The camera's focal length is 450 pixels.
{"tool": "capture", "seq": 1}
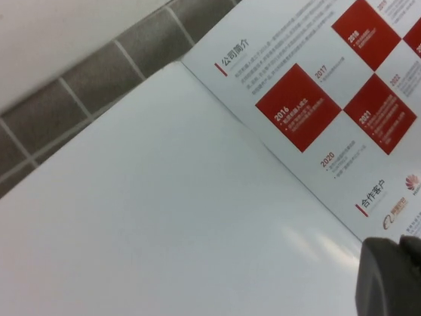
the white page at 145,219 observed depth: 30.3cm
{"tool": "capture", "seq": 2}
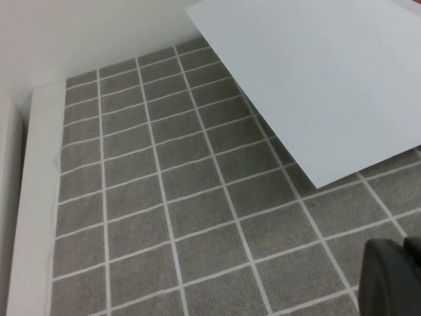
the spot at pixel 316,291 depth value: 27.5cm
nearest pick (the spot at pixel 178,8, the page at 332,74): The page at 332,74
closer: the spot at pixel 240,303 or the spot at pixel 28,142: The spot at pixel 240,303
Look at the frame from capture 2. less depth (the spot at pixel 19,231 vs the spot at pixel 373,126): The spot at pixel 373,126
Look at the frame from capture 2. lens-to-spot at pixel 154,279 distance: 30.9cm
